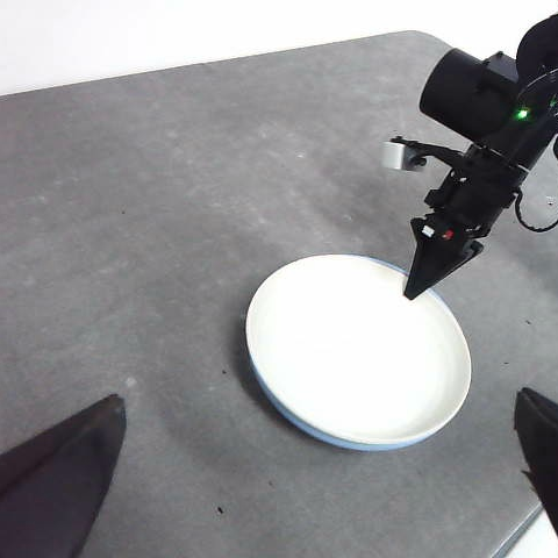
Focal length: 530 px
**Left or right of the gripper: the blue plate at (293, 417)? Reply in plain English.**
Relative to the end effector, the blue plate at (293, 417) falls on the left.

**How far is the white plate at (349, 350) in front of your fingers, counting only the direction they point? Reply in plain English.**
The forward distance from the fingertips along the approach axis to the white plate at (349, 350) is 335 mm.

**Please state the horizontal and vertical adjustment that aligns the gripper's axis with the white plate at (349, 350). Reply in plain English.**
The alignment correction needed for the white plate at (349, 350) in the gripper frame is 24 mm right and 165 mm down.

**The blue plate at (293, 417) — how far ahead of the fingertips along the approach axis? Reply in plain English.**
Looking down the gripper's axis, the fingertips are behind the blue plate at (293, 417) by 258 mm.

